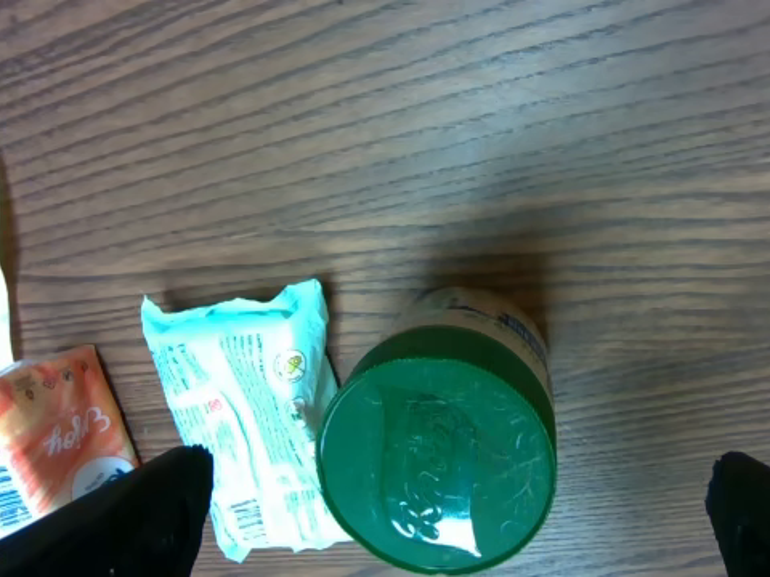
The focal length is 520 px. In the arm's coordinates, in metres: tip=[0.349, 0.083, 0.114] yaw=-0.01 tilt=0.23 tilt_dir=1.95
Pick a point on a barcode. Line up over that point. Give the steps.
Barcode: pixel (246, 510)
Going straight down, the gripper lands at: (476, 395)
Offset right in the picture ≈ -0.105 m
Offset up in the picture ≈ -0.090 m
Picture right, in the arm's axes = (cos(yaw), sin(yaw)) = (cos(-0.01), sin(-0.01)) = (1.000, -0.010)
Picture up, in the arm's axes = (-sin(yaw), cos(yaw)) = (0.010, 1.000)
Move = offset right · picture right + offset up · picture up = -0.105 · (1.000, -0.010) + (-0.090) · (0.010, 1.000) = (-0.106, -0.089) m
Goal = tip + move = (0.349, 0.083) + (-0.106, -0.089) = (0.243, -0.006) m
Distance to move = √((-0.106)² + (-0.089)²) = 0.138 m
Already lined up (within 0.02 m)? 0.138 ≥ 0.02, so no
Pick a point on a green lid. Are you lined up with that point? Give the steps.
Green lid: pixel (438, 465)
Going straight down, the gripper lands at: (476, 395)
Offset right in the picture ≈ -0.009 m
Offset up in the picture ≈ -0.019 m
Picture right, in the arm's axes = (cos(yaw), sin(yaw)) = (cos(-0.01), sin(-0.01)) = (1.000, -0.010)
Picture up, in the arm's axes = (-sin(yaw), cos(yaw)) = (0.010, 1.000)
Move = offset right · picture right + offset up · picture up = -0.009 · (1.000, -0.010) + (-0.019) · (0.010, 1.000) = (-0.009, -0.019) m
Goal = tip + move = (0.349, 0.083) + (-0.009, -0.019) = (0.340, 0.064) m
Distance to move = √((-0.009)² + (-0.019)²) = 0.021 m
Lined up (within 0.02 m)? 0.021 ≥ 0.02, so no
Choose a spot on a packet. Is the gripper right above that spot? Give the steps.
Packet: pixel (238, 350)
Going straight down, the gripper lands at: (476, 395)
Offset right in the picture ≈ -0.095 m
Offset up in the picture ≈ -0.012 m, after correcting for the viewing angle (in raw pixels, the point is above the landing spot)
Picture right, in the arm's axes = (cos(yaw), sin(yaw)) = (cos(-0.01), sin(-0.01)) = (1.000, -0.010)
Picture up, in the arm's axes = (-sin(yaw), cos(yaw)) = (0.010, 1.000)
Move = offset right · picture right + offset up · picture up = -0.095 · (1.000, -0.010) + (-0.012) · (0.010, 1.000) = (-0.095, -0.011) m
Goal = tip + move = (0.349, 0.083) + (-0.095, -0.011) = (0.254, 0.072) m
Distance to move = √((-0.095)² + (-0.011)²) = 0.096 m
Lined up (within 0.02 m)? 0.096 ≥ 0.02, so no
